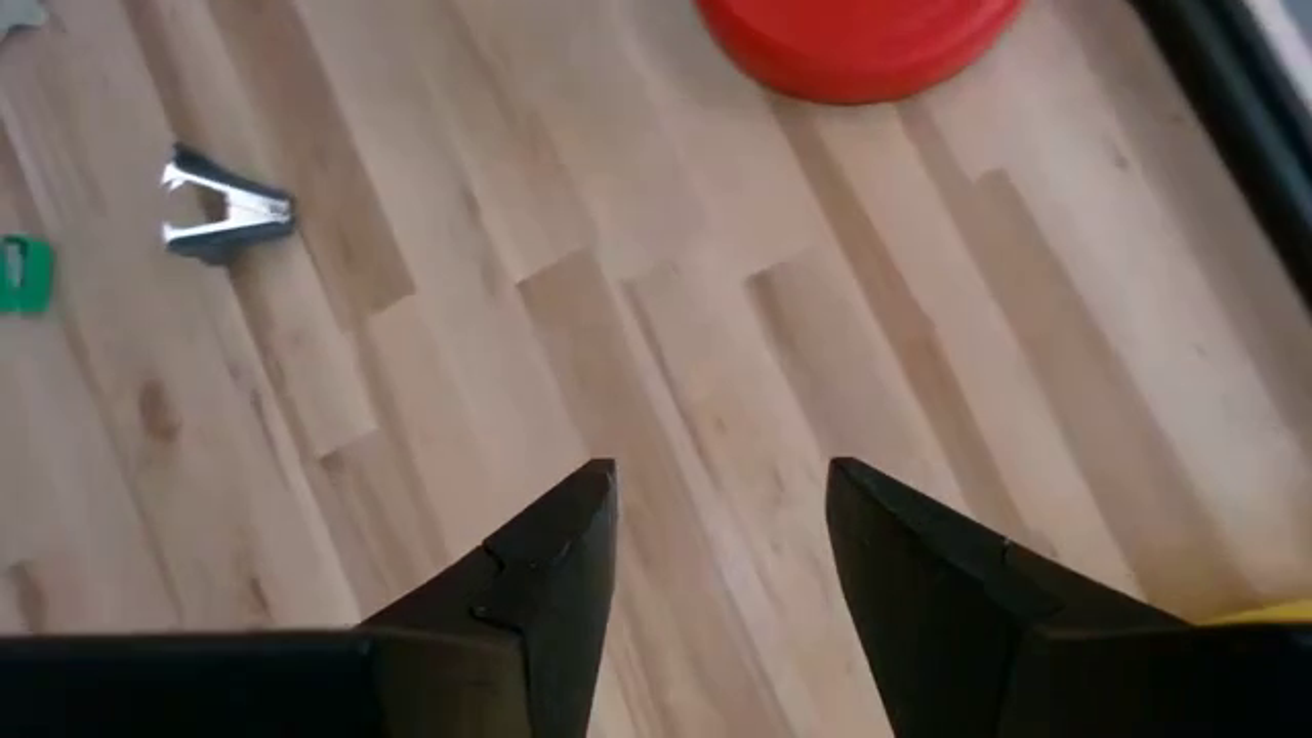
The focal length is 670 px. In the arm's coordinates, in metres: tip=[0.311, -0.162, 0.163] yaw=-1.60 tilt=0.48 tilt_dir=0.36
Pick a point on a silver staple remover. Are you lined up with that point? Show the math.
Silver staple remover: pixel (234, 206)
Going straight down, the gripper lands at: (774, 448)
Gap right in the image ≈ -0.245 m
Gap up in the image ≈ 0.109 m
Image right, in the arm's axes = (cos(yaw), sin(yaw)) = (cos(-1.60), sin(-1.60)) = (-0.029, -1.000)
Image up, in the arm's axes = (-sin(yaw), cos(yaw)) = (1.000, -0.029)
Move = gap right * image right + gap up * image up = -0.245 * (-0.029, -1.000) + 0.109 * (1.000, -0.029) = (0.116, 0.242) m
Goal = tip + move = (0.311, -0.162) + (0.116, 0.242) = (0.427, 0.080) m
Distance to move = sqrt(0.116^2 + 0.242^2) = 0.268 m
Lined up (within 0.02 m)? 0.268 >= 0.02, so no
